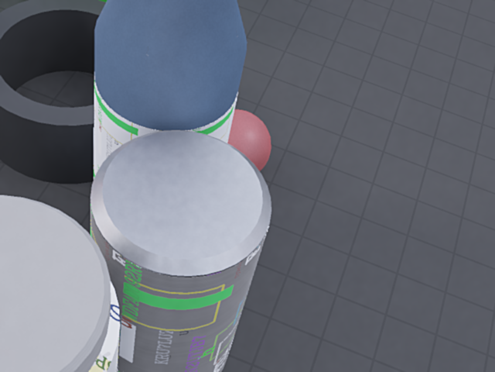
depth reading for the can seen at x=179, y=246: 26 centimeters.
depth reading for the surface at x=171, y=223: 27 centimeters.
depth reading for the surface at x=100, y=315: 22 centimeters.
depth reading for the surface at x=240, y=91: 49 centimeters.
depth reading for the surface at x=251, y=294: 40 centimeters.
